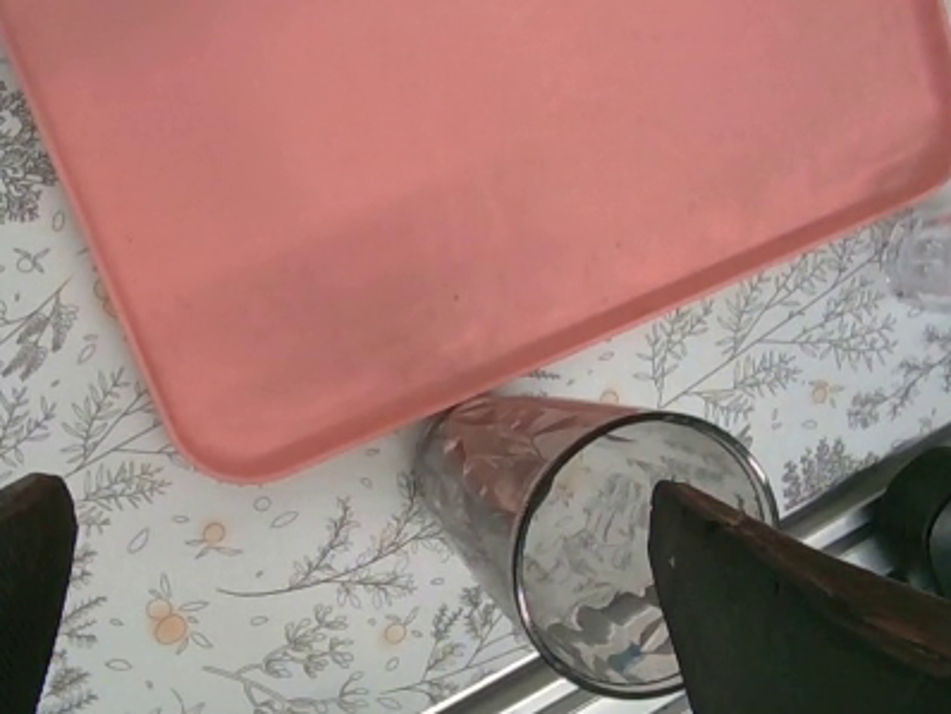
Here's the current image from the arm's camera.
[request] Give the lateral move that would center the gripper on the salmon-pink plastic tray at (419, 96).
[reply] It's 0.023m right.
